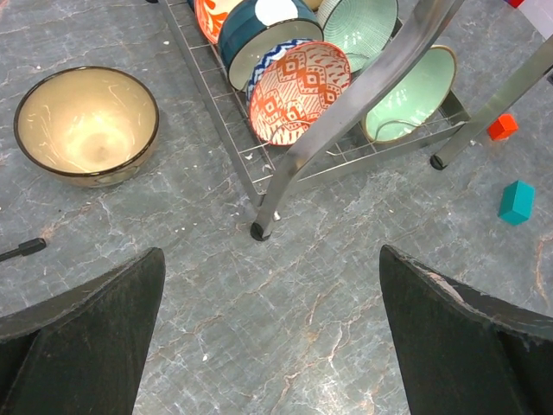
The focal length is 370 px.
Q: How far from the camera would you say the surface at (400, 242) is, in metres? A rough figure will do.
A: 0.44
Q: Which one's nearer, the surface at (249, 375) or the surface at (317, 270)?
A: surface at (249, 375)
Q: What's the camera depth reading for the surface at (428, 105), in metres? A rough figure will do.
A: 0.44
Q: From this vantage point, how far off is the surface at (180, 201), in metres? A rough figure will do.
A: 0.41
